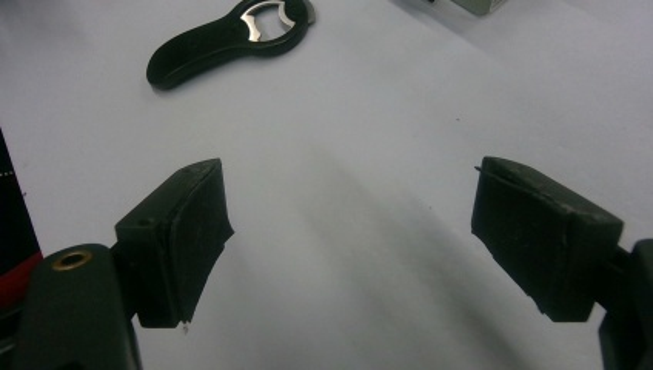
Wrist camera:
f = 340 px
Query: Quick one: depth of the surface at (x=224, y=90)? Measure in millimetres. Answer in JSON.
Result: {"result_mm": 179}
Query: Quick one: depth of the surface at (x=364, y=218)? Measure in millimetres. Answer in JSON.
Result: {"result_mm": 136}
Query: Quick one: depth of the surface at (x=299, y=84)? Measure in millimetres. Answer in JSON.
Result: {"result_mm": 171}
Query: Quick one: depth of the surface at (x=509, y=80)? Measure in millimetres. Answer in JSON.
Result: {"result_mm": 148}
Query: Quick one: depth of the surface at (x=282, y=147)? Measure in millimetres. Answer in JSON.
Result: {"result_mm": 157}
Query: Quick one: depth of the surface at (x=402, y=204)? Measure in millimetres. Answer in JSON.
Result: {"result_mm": 135}
